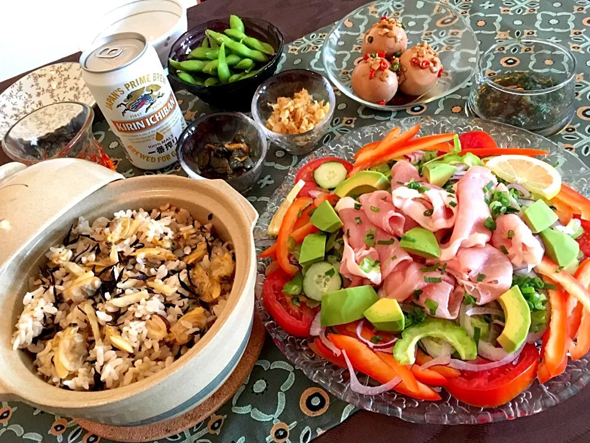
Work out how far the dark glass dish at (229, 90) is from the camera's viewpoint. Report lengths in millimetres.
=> 598
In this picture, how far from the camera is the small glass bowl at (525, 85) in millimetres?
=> 567
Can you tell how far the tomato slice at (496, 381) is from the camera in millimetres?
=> 395
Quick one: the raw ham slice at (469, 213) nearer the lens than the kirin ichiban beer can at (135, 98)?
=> Yes.
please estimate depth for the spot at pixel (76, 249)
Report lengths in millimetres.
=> 447
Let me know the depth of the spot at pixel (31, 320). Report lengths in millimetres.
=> 413
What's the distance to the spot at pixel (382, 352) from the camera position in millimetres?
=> 418
